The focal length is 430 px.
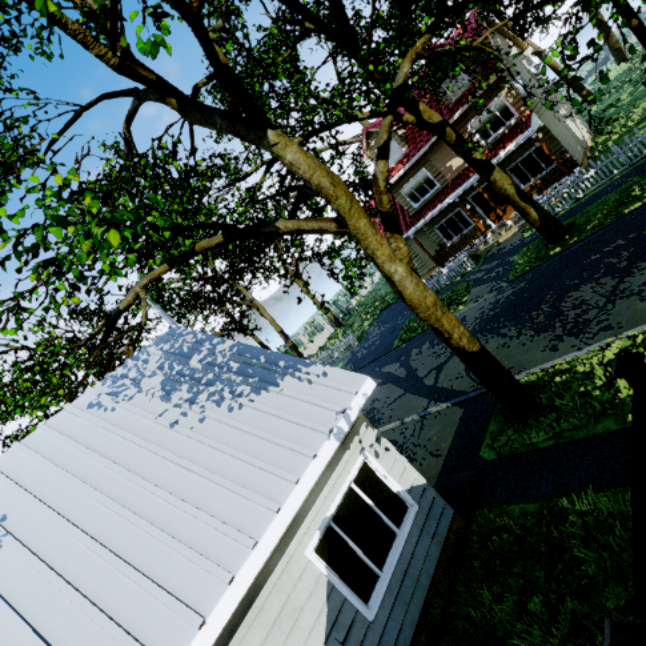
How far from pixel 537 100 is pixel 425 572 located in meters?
23.2

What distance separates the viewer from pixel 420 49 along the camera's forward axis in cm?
915

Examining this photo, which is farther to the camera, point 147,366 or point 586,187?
point 586,187

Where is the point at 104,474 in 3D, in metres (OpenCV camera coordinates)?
(-3.30, 2.29, 6.25)

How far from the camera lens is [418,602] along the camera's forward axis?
6.57 meters

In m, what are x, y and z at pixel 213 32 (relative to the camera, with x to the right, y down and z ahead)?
(-2.68, -7.06, 10.30)

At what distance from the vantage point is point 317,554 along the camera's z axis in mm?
6051

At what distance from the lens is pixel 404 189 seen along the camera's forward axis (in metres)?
25.7

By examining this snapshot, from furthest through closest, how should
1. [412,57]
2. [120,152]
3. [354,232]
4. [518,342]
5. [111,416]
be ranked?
1. [120,152]
2. [518,342]
3. [412,57]
4. [354,232]
5. [111,416]

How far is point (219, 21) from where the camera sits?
469 inches

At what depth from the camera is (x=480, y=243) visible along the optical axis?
2366cm

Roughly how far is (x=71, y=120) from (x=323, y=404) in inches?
374

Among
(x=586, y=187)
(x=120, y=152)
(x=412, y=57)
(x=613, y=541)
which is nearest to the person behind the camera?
(x=613, y=541)

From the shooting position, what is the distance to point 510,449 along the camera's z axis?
868 centimetres

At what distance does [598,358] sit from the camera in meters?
9.06

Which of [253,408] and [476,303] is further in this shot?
[476,303]

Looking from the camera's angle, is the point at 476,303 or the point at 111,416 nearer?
the point at 111,416

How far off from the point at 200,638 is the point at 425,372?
12737 millimetres

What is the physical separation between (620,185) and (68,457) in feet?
62.9

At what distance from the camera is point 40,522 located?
18.6ft

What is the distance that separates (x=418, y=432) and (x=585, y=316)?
5235mm

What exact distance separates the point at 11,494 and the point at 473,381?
11107mm

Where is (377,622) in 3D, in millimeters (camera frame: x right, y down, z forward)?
(758, 4253, 6056)
